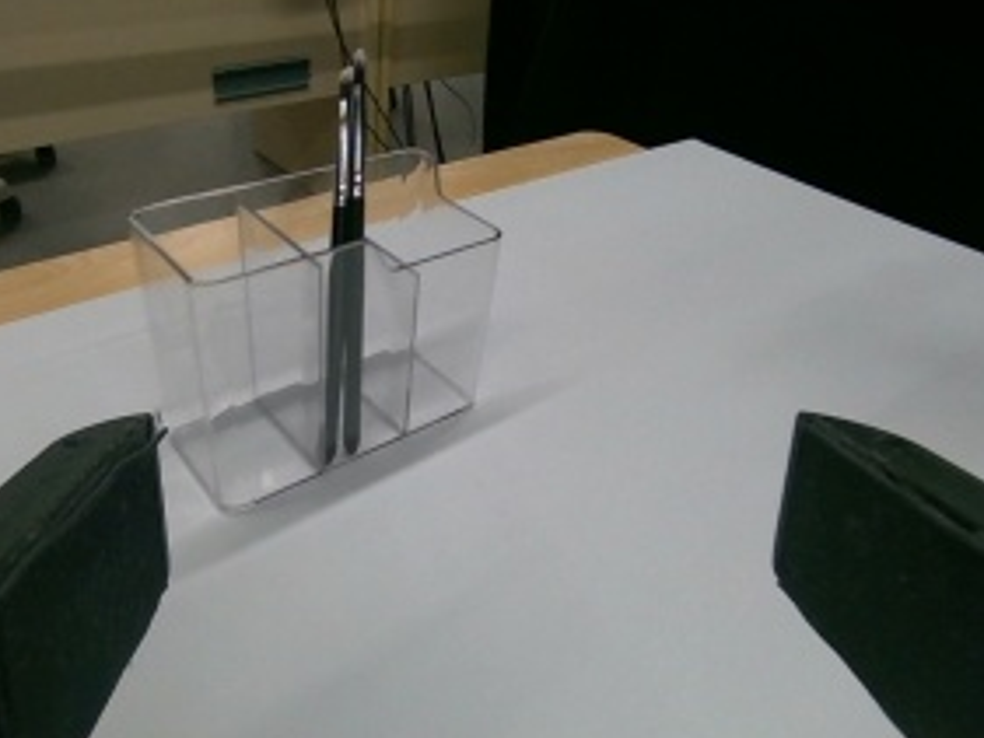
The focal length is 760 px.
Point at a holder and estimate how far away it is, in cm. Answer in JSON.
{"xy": [264, 285], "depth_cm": 23.8}
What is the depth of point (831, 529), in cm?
8.7
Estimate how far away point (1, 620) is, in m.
0.06
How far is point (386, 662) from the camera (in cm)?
24.3
